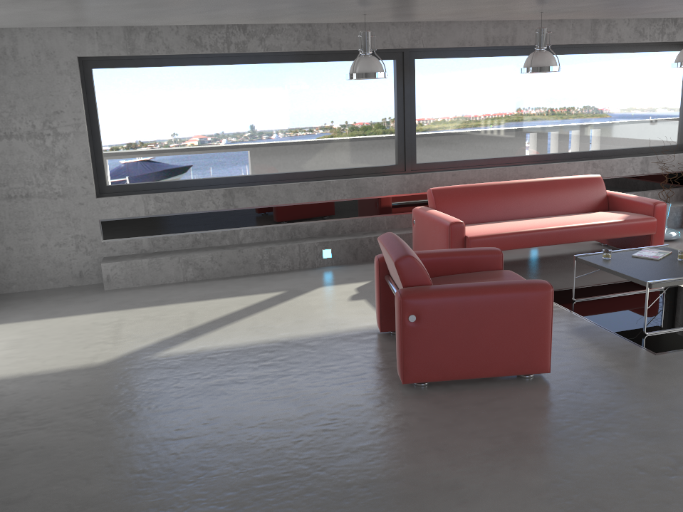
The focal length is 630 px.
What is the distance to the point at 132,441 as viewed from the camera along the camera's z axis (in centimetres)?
371

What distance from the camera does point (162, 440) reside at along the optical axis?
3.72 metres

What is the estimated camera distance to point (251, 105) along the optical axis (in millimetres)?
7279

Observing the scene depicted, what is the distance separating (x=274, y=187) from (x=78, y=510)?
480 centimetres

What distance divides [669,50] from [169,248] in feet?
23.1

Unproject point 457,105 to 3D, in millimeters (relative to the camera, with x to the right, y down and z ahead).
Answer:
(1458, -1897, 7936)

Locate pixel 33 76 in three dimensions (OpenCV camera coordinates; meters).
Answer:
(-3.19, -1.86, 6.49)

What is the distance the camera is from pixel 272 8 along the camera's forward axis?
16.6ft

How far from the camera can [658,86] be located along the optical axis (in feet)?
28.3

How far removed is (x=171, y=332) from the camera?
547 centimetres

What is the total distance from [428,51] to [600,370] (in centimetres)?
465

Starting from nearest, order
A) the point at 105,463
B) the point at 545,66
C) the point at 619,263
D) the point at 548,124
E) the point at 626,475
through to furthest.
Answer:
1. the point at 626,475
2. the point at 105,463
3. the point at 619,263
4. the point at 545,66
5. the point at 548,124

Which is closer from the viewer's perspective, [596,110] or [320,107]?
[320,107]

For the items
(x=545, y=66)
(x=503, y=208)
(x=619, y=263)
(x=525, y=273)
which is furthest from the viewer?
(x=503, y=208)

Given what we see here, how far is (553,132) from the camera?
8.38 meters

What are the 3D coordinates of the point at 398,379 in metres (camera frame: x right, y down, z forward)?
(0.40, 0.85, 4.39)

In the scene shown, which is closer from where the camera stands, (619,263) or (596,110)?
(619,263)

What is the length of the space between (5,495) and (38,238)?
419 cm

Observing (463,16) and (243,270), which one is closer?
(463,16)

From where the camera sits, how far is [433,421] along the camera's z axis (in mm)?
3809

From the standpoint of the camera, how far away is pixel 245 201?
736 cm

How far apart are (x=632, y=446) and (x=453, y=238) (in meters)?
3.18

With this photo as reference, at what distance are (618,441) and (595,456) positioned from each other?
22 cm
